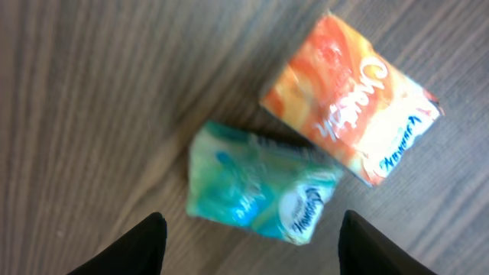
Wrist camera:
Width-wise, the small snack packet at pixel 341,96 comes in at 49 mm.
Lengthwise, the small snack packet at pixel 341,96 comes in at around 71 mm.
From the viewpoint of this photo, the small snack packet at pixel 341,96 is 115 mm away.
